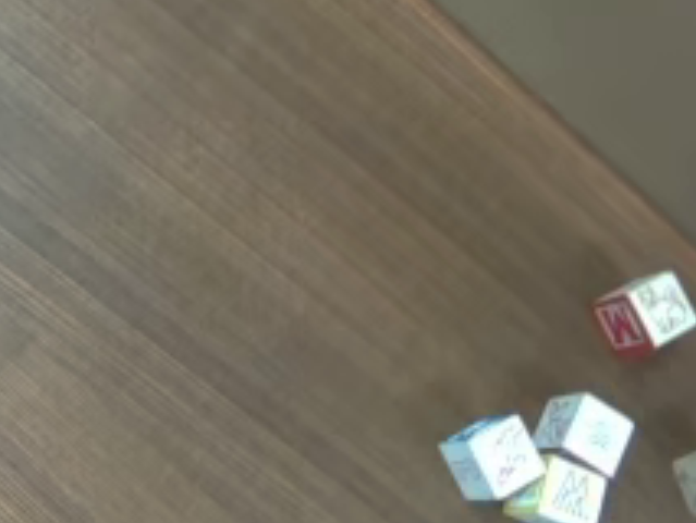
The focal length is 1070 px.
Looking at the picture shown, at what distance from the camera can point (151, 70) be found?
1.727 feet

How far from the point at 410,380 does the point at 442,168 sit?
0.116 m

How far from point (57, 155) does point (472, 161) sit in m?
0.222

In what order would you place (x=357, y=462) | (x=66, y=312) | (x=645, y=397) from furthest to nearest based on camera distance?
1. (x=645, y=397)
2. (x=357, y=462)
3. (x=66, y=312)

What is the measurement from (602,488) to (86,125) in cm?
30.0

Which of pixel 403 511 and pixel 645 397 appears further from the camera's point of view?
pixel 645 397

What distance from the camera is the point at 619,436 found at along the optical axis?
1.795 ft

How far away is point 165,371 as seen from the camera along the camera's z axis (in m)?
0.490

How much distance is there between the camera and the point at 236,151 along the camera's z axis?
1.755 ft

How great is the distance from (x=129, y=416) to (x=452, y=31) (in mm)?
281

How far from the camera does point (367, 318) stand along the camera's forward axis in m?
0.541

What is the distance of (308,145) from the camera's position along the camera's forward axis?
21.77 inches

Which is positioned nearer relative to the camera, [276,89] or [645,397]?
[276,89]

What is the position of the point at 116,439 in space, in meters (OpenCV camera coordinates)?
(-0.105, 0.081, 0.472)

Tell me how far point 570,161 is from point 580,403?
14.3 centimetres

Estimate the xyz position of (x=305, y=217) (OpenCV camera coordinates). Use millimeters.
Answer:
(-23, -22, 542)

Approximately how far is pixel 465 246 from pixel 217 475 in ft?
0.594

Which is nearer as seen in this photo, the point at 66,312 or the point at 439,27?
the point at 66,312

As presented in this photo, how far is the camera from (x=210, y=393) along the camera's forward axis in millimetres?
497

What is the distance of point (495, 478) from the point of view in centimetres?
51.7

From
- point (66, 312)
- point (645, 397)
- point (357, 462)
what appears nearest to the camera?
point (66, 312)

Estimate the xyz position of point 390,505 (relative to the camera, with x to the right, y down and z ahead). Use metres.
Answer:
(0.018, 0.116, 0.521)

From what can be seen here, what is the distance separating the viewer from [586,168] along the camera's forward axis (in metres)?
0.621
